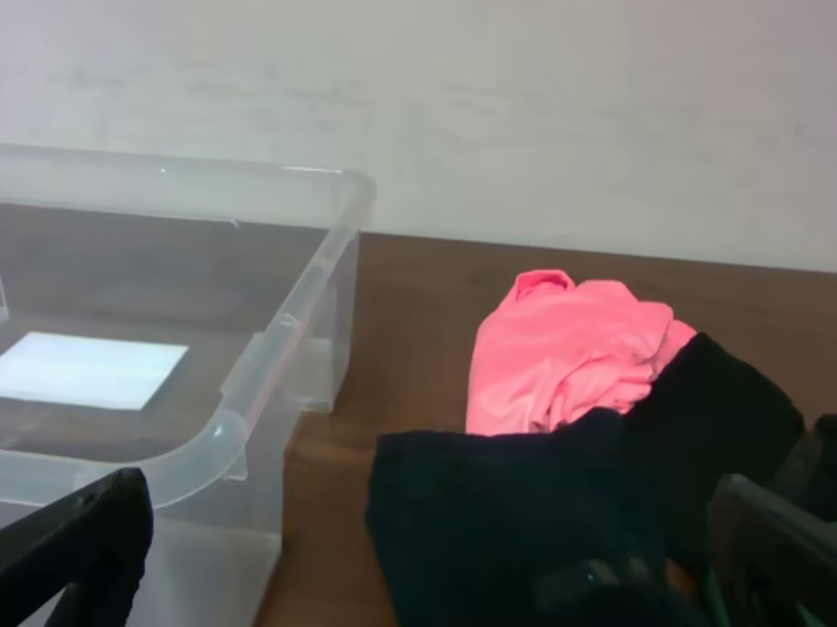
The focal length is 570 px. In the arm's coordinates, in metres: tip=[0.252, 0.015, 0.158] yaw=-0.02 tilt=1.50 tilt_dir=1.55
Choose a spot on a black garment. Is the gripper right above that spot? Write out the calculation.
Black garment: pixel (537, 507)
Going straight down, the gripper lands: below the image
Error right in the image ≈ 0.050 m
Error up in the image ≈ 0.112 m
Image right, in the arm's axes = (cos(yaw), sin(yaw)) = (cos(-0.02), sin(-0.02)) = (1.000, -0.020)
Image up, in the arm's axes = (-sin(yaw), cos(yaw)) = (0.020, 1.000)
Move = error right × image right + error up × image up = 0.050 × (1.000, -0.020) + 0.112 × (0.020, 1.000) = (0.052, 0.111) m
Goal = tip + move = (0.252, 0.015) + (0.052, 0.111) = (0.304, 0.126) m
Distance to move = √(0.052² + 0.111²) = 0.123 m
Lined up (within 0.02 m)? 0.123 ≥ 0.02, so no
